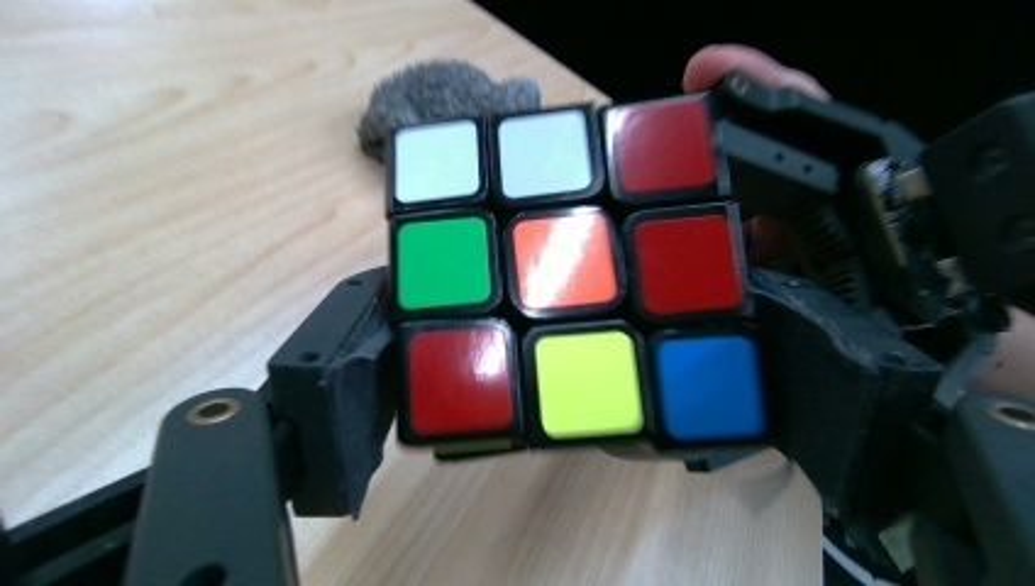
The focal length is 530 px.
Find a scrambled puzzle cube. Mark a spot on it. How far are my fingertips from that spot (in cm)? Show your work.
Where the fingertips would meet: at (565, 323), depth ≈ 11.2 cm
Scrambled puzzle cube: at (572, 299), depth ≈ 8.2 cm
Forward = object depth - fingertip depth = 8.2 - 11.2 = -3.0 cm
Right of the fingertips ≈ -0.2 cm
Down from the fingertips ≈ -0.6 cm
Straight-line distance = sqrt(forward^2 + right^2 + down^2) = sqrt((-3.0)^2 + (-0.2)^2 + (-0.6)^2) = 3.1 cm
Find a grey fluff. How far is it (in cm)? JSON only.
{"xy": [435, 91], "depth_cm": 26.6}
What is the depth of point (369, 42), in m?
0.354
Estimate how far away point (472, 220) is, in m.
0.085
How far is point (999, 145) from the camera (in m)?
0.133
